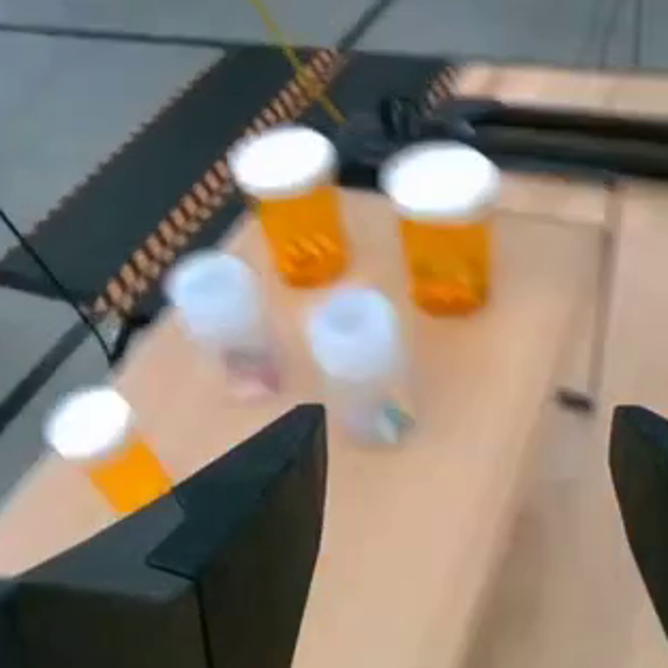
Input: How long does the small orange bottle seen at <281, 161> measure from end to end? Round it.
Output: 0.08 m.
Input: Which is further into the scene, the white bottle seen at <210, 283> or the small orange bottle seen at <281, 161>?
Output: The small orange bottle.
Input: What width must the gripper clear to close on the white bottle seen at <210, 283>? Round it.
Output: 0.03 m.
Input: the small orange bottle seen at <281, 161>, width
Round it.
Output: 0.04 m.
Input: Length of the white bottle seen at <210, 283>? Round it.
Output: 0.07 m.
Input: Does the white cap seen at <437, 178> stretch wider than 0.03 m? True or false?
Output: True.
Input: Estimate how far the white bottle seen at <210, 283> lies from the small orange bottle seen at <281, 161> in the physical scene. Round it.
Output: 0.07 m.
